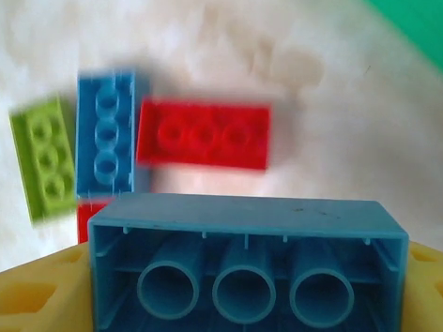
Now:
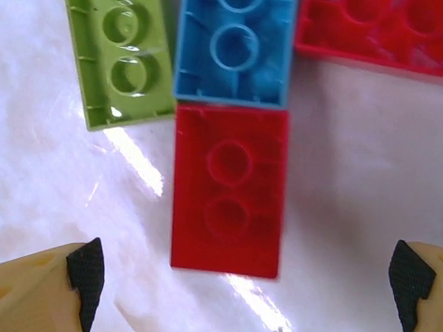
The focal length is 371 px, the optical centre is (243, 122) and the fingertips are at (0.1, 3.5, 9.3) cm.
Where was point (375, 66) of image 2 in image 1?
[183, 164]
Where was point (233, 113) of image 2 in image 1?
[107, 201]
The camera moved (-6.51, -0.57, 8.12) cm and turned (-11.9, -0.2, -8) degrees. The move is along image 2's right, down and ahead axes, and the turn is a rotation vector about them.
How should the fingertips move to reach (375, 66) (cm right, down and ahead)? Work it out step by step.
In image 1: (183, 164)
Lens distortion: small
With the camera's turn undone = (183, 164) rotated by (11.9, 0.2, 8) degrees = (184, 78)
Parallax in x = 184 - 375 = -191 px
Pixels from centre = 184 - 243 = -59 px
Depth = (focal length * move right - pixels from centre * move ahead) / parallax = (371 * (-6.51) - (-59) * 8.12) / (-191) = (-2415.21 - (-479.08)) / (-191) = -1936.13 / (-191) = 10.1 cm
Right of the camera = (x - centre x) * depth / focal length = (375 - 243) * 10.1 / 371 = 3.6 cm
Down from the camera = (y - centre y) * depth / focal length = (66 - 122) * 10.1 / 371 = -1.5 cm
From the fingertips = (right, down, depth) - fingertips = (3.6, -1.5, 10.1) - (0.1, 3.5, 9.3) = (3.5, -5.0, 0.8) cm
Would the fingertips close on that exact spot? no
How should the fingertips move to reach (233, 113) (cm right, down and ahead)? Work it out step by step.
In image 1: (107, 201)
Lens distortion: small
With the camera's turn undone = (107, 201) rotated by (11.9, 0.2, 8) degrees = (107, 104)
Parallax in x = 107 - 233 = -126 px
Pixels from centre = 107 - 243 = -136 px
Depth = (focal length * move right - pixels from centre * move ahead) / parallax = (371 * (-6.51) - (-136) * 8.12) / (-126) = (-2415.21 - (-1104.32)) / (-126) = -1310.89 / (-126) = 10.4 cm
Right of the camera = (x - centre x) * depth / focal length = (233 - 243) * 10.4 / 371 = -0.3 cm
Down from the camera = (y - centre y) * depth / focal length = (113 - 122) * 10.4 / 371 = -0.3 cm
From the fingertips = (right, down, depth) - fingertips = (-0.3, -0.3, 10.4) - (0.1, 3.5, 9.3) = (-0.4, -3.8, 1.1) cm
Would the fingertips close on that exact spot? no
